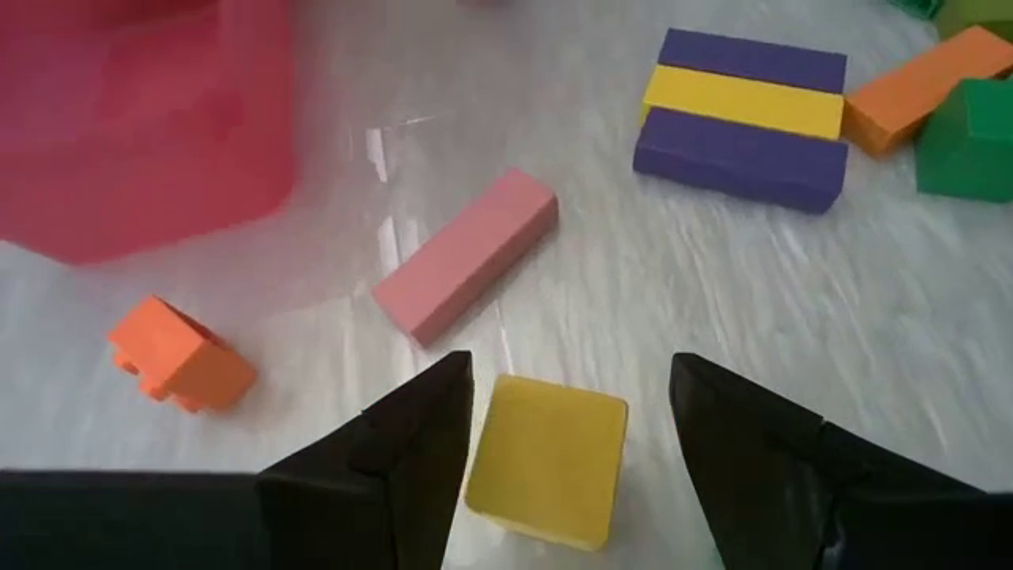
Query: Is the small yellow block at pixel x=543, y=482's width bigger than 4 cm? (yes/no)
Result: no
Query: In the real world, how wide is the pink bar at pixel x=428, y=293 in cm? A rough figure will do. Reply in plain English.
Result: Around 3 cm across.
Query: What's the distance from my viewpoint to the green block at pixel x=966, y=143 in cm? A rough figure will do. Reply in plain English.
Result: Its depth is about 18 cm.
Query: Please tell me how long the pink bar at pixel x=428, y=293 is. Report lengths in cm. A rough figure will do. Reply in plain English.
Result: 8 cm.
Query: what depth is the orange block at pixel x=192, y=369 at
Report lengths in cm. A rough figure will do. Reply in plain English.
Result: Roughly 17 cm.
